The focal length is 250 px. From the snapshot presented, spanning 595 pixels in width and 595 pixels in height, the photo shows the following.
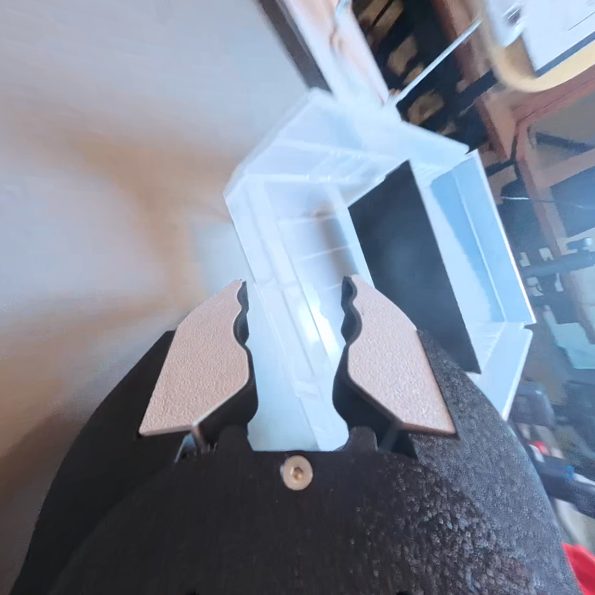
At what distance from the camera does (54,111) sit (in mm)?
138

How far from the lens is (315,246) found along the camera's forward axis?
241mm

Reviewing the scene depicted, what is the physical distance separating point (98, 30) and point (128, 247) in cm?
14.6

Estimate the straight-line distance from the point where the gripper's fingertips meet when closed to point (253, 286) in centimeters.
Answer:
6.0

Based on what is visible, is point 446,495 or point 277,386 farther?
point 277,386

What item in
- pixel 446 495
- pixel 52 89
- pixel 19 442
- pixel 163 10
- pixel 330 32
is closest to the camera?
pixel 446 495

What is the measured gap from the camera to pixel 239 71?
22.9 cm

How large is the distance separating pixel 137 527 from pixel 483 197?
0.382 metres

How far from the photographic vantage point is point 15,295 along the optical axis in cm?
11.6

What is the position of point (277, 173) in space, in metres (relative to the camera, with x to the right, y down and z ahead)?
(-0.012, -0.077, 0.154)

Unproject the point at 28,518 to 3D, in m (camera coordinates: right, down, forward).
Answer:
(-0.112, 0.092, 0.104)

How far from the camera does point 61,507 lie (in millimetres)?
48

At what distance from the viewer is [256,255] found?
6.16 inches

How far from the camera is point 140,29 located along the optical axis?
17.9 cm

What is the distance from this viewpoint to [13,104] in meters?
0.128

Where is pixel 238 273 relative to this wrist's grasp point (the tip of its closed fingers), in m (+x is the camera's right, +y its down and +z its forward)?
(-0.044, -0.010, 0.044)

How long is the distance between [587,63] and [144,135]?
0.399 metres

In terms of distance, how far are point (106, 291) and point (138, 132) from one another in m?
0.109

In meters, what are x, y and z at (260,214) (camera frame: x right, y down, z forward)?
(-0.022, -0.049, 0.147)

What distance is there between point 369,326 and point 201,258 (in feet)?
0.422

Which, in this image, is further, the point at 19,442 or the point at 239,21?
the point at 239,21

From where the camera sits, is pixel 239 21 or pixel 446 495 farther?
pixel 239 21

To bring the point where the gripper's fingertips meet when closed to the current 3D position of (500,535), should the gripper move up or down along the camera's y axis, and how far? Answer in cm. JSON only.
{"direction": "down", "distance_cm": 4.8}

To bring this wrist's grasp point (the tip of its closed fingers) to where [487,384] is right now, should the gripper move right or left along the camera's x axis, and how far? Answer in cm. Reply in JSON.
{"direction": "right", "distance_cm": 16.3}

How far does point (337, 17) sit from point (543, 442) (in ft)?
3.081

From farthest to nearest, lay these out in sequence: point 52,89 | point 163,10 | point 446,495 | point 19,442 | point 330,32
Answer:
point 330,32
point 163,10
point 52,89
point 19,442
point 446,495

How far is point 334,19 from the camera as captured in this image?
0.351 meters
